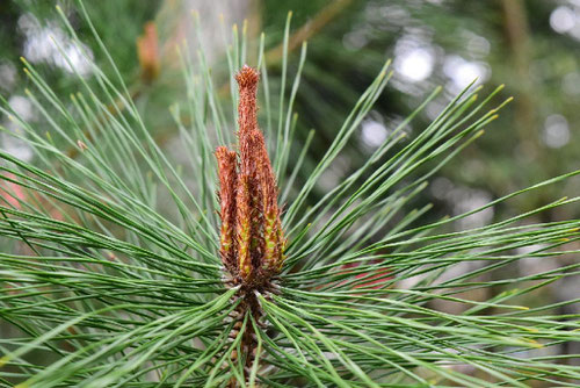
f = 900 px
Depth estimate for the point at 231,259, please. Roughly is fine.
About 39 centimeters
In this picture, how far from the camera is the male pine cone @ 248,198? Roughly is fine.
About 37 centimeters
What's the depth to the point at 268,189? Roughly is fine.
About 38 centimeters
Quick one: depth of the point at 254,268? Roughly is fine.
About 39 centimeters
What's the camera's distance to the point at 255,191? Roughly is fine.
About 37 centimeters
